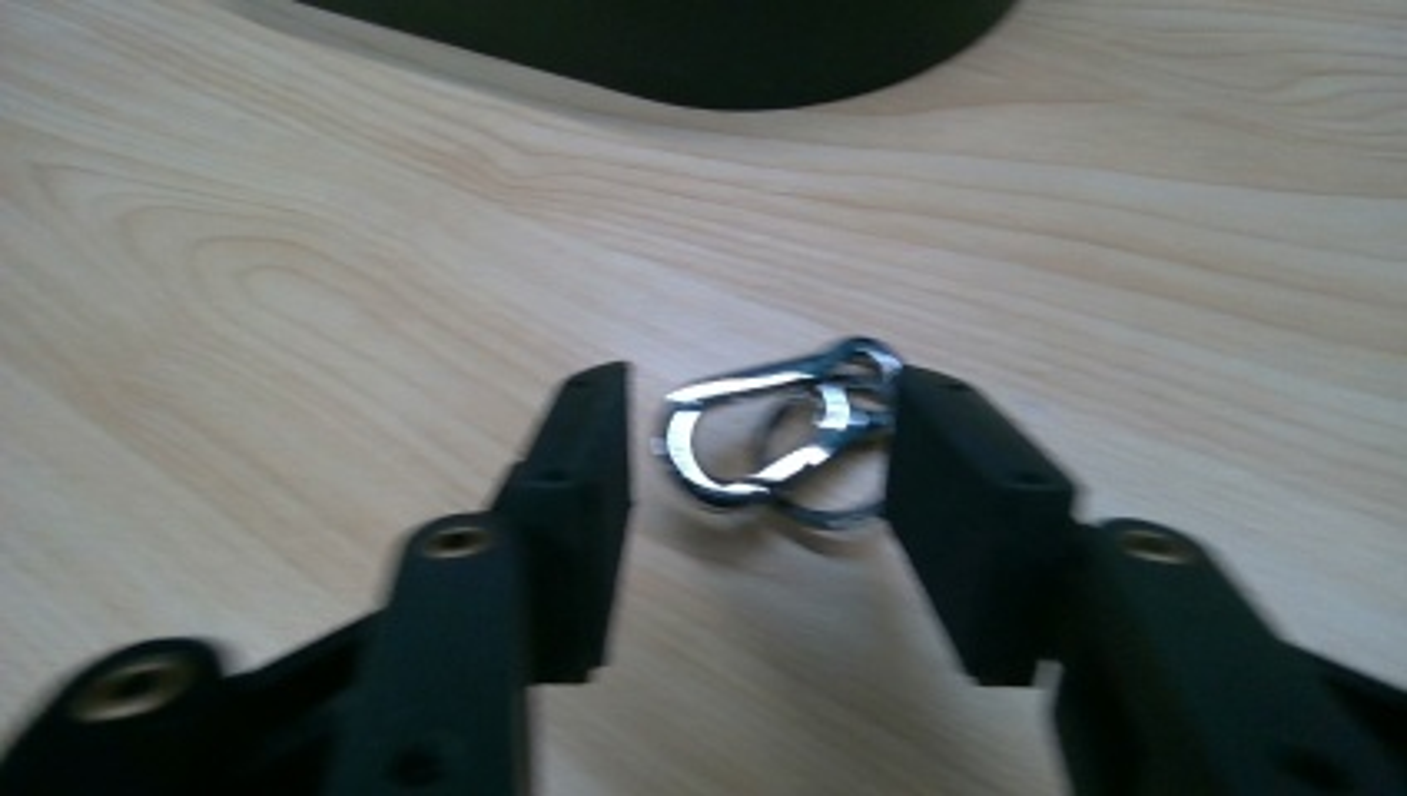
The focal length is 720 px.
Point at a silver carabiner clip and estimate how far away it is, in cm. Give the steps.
Pixel: (857, 366)
Edges: (766, 365), (798, 477)
Apparent span = sqrt((798 - 766)^2 + (477 - 365)^2) = 116 px
Physical span: about 2.1 cm
Depth = focal length * physical span / apparent span = 720 * 2.1 / 116 = 13.0 cm
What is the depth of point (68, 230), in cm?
19.5
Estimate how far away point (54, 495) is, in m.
0.150
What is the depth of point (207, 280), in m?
0.177
